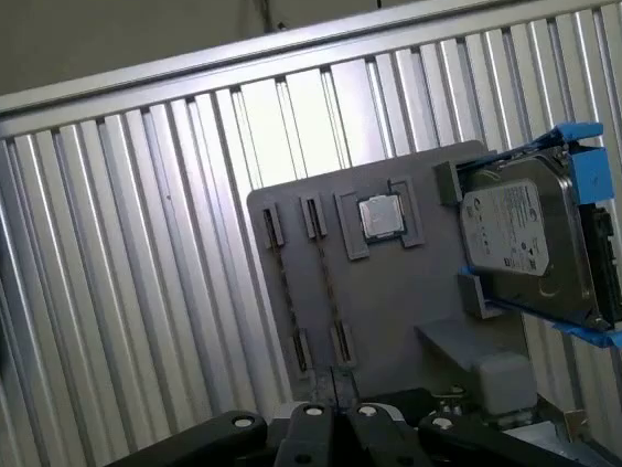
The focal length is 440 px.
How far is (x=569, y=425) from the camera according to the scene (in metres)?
0.257

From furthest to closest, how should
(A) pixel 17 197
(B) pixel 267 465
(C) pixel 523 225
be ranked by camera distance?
1. (A) pixel 17 197
2. (C) pixel 523 225
3. (B) pixel 267 465

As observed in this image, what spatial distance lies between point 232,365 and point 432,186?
23.0 centimetres

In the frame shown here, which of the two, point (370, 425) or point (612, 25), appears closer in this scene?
point (370, 425)

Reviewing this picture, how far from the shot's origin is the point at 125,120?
1.216 ft

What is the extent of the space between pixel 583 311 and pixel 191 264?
0.284m

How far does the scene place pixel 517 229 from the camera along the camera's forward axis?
28.0cm

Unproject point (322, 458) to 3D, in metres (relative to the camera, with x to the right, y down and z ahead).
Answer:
(0.002, 0.045, 0.085)

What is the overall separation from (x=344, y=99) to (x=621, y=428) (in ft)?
1.241

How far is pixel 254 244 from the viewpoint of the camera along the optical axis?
37.1cm

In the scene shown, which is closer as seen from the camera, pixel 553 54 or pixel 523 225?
pixel 523 225

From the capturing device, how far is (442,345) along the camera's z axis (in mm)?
312

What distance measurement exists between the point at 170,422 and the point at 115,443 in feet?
0.169

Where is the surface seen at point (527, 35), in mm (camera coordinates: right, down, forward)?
(186, -169, 380)

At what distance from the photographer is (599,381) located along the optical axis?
1.264ft

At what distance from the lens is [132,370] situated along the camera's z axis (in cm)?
36.9

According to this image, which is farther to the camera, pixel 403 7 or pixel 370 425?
pixel 403 7

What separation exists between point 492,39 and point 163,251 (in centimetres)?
33.4

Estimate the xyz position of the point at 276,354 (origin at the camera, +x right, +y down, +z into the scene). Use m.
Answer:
(-0.030, 0.105, 0.374)

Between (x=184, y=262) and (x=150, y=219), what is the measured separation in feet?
0.155

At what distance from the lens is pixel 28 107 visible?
36.5 cm

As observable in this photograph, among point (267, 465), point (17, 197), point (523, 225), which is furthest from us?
point (17, 197)

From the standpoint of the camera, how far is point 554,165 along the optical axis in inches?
9.27
